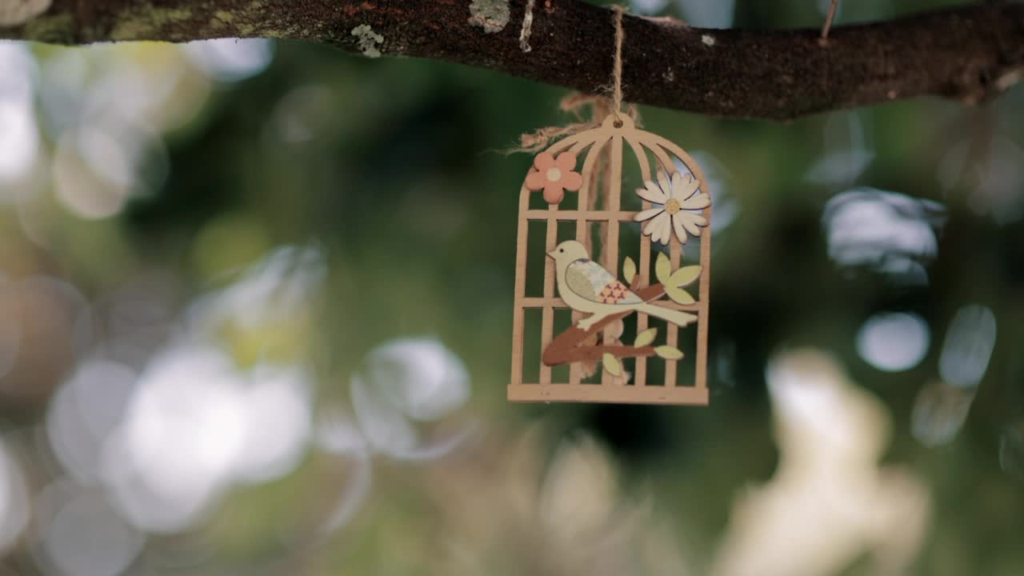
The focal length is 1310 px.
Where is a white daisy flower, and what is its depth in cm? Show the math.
Pixel: (673, 207)
Opposite edges: (654, 240), (691, 175)
Size in the image = sqrt((691 - 654)^2 + (240 - 175)^2) = 75 px
True size: about 2.7 cm
Depth = focal length * true size / size in the image = 1310 * 2.7 / 75 = 47.2 cm
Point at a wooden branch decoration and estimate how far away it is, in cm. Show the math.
Pixel: (594, 354)
Opposite edges: (547, 365), (664, 294)
Size in the image = sqrt((664 - 547)^2 + (365 - 294)^2) = 137 px
True size: about 4.9 cm
Depth = focal length * true size / size in the image = 1310 * 4.9 / 137 = 46.9 cm
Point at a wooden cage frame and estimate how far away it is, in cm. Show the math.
Pixel: (610, 262)
Opposite edges: (604, 400), (614, 117)
Size in the image = sqrt((614 - 604)^2 + (400 - 117)^2) = 283 px
True size: about 10.1 cm
Depth = focal length * true size / size in the image = 1310 * 10.1 / 283 = 46.8 cm
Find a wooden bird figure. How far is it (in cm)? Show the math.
Pixel: (600, 289)
Opposite edges: (548, 254), (685, 325)
Size in the image = sqrt((685 - 548)^2 + (325 - 254)^2) = 154 px
True size: about 5.5 cm
Depth = focal length * true size / size in the image = 1310 * 5.5 / 154 = 46.8 cm
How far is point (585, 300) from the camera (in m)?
0.46
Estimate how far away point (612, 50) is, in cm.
44.8
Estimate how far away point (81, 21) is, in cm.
36.4
